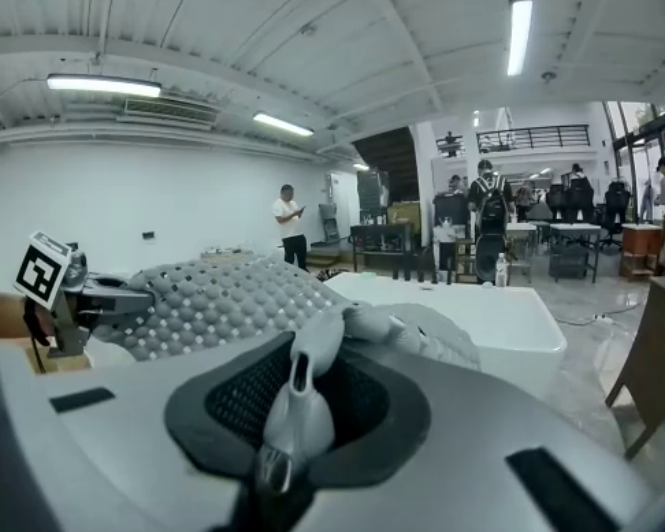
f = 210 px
Query: I want to know how far the point at 416,136 is from the camera. Report lengths in meters. Format: JSON
Result: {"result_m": 3.27}
Query: What is the distance between the camera and the point at 148,140? Report lengths in meters. Format: JSON
Result: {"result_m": 1.95}
Query: If I'm looking through this camera, how far away is the point at 296,208? Report lengths in meters. Format: JSON
Result: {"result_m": 3.16}
